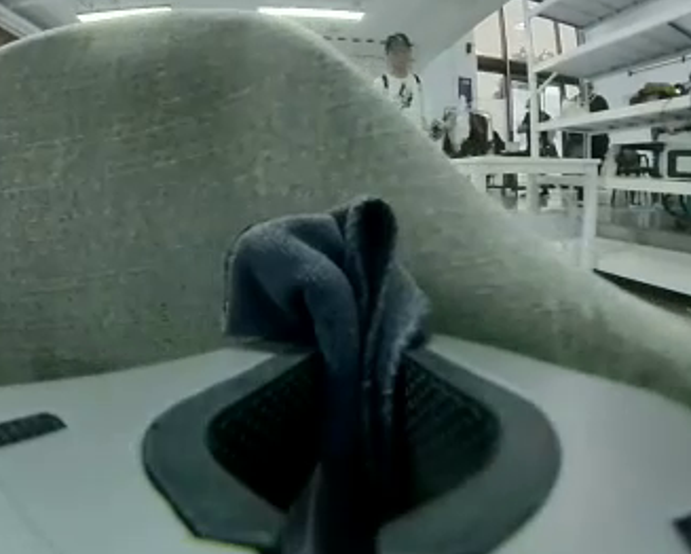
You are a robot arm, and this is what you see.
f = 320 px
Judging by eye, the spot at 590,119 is 1.40 meters from the camera.
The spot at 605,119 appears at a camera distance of 1.31 meters.
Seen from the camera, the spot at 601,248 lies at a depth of 1.80 meters.
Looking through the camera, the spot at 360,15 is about 2.84 meters away.
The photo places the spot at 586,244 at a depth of 1.56 meters.
